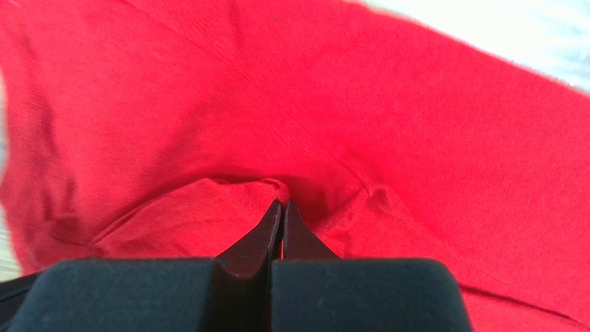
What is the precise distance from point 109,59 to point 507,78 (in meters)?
0.209

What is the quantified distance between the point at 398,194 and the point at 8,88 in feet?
0.815

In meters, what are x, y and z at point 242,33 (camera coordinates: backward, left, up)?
(-0.152, 0.027, 0.068)

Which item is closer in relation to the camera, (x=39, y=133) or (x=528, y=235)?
(x=528, y=235)

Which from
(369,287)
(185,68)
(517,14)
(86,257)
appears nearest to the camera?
(369,287)

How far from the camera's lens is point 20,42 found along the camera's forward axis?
0.175 meters

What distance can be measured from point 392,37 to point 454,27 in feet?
0.093

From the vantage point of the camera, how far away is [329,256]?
0.260ft

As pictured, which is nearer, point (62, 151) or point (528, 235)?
point (528, 235)

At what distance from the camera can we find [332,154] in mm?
167

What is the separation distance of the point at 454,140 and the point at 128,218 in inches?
8.09

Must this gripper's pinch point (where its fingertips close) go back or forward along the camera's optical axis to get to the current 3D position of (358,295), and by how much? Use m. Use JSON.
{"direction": "back", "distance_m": 0.118}

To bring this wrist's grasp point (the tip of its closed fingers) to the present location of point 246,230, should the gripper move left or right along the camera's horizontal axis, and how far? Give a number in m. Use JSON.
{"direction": "left", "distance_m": 0.027}

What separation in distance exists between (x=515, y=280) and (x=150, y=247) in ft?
0.784

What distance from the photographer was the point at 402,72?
14.7 cm

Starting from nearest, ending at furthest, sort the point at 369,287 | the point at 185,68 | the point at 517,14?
the point at 369,287
the point at 517,14
the point at 185,68

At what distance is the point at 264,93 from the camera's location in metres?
0.164

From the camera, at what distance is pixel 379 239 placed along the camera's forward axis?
0.605 feet

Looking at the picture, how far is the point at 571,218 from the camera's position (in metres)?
0.166

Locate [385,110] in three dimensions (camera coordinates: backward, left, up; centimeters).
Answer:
(-15.4, -4.6, 2.9)

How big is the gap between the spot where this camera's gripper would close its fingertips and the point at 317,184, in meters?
0.032

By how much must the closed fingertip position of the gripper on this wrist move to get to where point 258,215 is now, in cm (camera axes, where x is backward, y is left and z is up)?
(-3.6, 1.8, -0.9)

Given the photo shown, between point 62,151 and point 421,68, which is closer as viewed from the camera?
point 421,68

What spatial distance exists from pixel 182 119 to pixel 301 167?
7.3 cm

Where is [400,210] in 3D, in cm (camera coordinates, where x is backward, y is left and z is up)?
(-17.3, -6.1, -2.5)

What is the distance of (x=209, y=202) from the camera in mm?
187

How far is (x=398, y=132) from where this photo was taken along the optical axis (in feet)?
0.514
